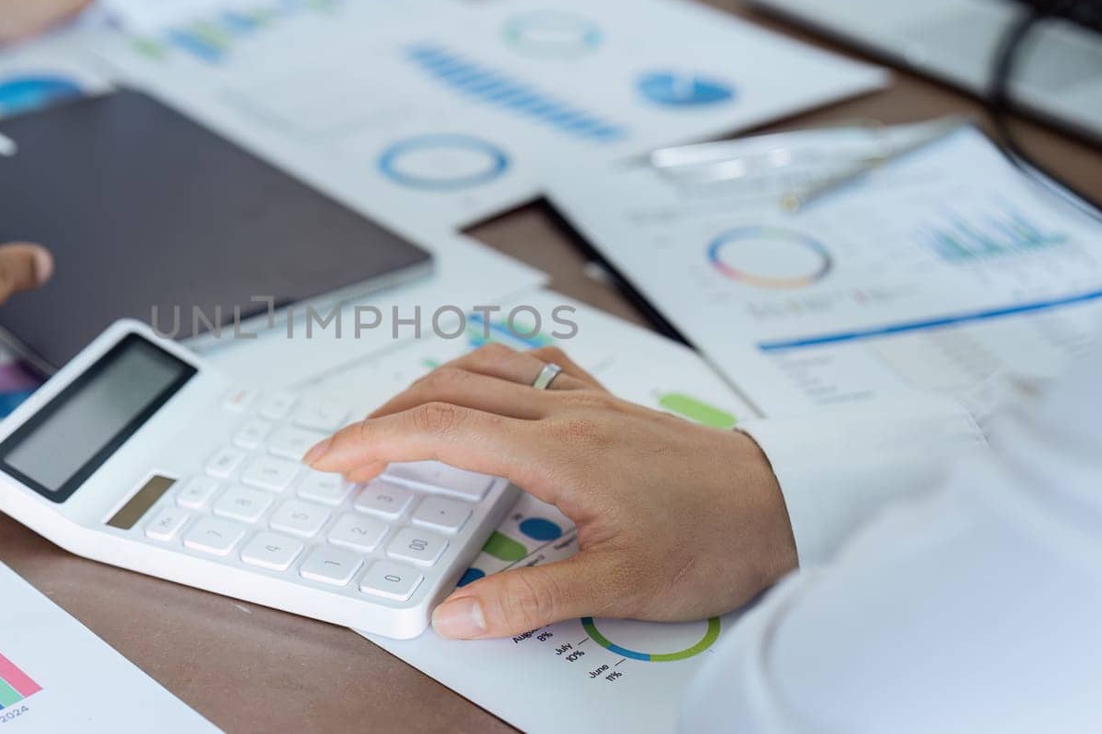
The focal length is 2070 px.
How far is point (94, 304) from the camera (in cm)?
73.2
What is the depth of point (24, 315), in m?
0.729
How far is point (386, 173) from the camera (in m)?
0.860
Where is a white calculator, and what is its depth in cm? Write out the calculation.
Location: (228, 490)
Endpoints: (2, 423), (469, 561)
Size in the image = sqrt((469 - 2)**2 + (561 - 423)**2) = 487 px
True size ~ 15.0 cm
Depth = focal length * true size / size in the image = 2070 * 15.0 / 487 = 63.8 cm
